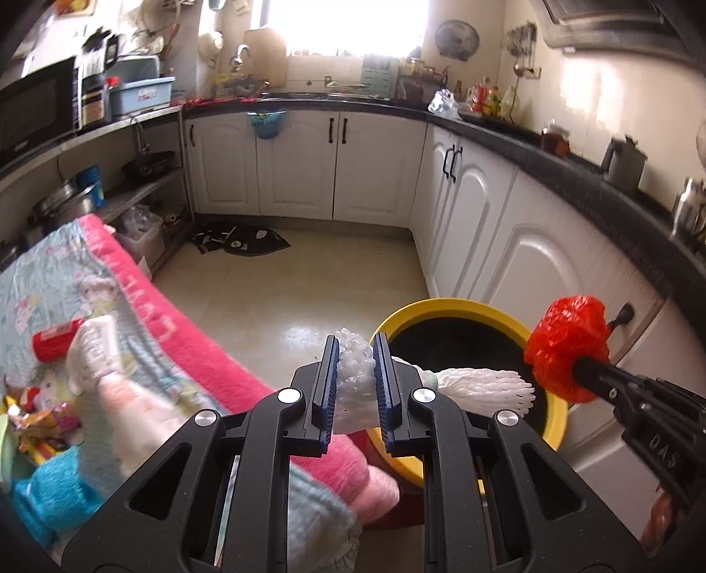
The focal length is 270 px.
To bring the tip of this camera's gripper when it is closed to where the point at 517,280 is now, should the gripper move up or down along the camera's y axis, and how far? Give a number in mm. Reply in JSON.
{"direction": "up", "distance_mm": 36}

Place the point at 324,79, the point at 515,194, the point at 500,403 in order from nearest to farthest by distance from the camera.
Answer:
the point at 500,403
the point at 515,194
the point at 324,79

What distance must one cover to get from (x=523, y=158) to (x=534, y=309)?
0.262 m

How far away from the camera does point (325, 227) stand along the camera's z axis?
1.468 meters

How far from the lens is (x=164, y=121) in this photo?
1.022 meters

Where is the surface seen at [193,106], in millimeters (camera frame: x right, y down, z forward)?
(-815, -895, 1002)

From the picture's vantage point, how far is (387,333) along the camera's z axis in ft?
1.056

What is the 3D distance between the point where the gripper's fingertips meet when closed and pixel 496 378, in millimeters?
91

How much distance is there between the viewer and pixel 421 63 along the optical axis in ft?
4.041

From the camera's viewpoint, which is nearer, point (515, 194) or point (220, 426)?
point (220, 426)

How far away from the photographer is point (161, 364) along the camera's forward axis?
7.52 inches

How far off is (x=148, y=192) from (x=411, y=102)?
4.986 ft

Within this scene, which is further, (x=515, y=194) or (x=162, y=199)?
(x=162, y=199)

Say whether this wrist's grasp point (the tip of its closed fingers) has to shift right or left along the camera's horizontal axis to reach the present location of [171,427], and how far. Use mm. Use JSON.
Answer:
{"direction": "left", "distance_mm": 109}

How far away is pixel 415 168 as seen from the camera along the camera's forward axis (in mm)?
1224

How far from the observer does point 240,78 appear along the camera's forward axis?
121.6 cm

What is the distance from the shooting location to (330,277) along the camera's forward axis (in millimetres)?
1219

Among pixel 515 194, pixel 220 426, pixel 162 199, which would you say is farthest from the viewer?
pixel 162 199

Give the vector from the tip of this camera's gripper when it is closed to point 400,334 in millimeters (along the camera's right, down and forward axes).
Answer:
(61, 35, 212)

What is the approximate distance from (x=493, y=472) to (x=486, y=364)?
37.4cm

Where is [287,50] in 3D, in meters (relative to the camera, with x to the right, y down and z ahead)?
(-0.421, -1.490, 1.251)

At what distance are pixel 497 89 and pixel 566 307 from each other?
1.734 metres

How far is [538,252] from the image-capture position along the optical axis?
1.229ft

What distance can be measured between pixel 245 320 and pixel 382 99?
134.5 cm

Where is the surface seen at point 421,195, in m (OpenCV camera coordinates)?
(0.323, -0.402, 1.208)

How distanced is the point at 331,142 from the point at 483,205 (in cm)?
85.1
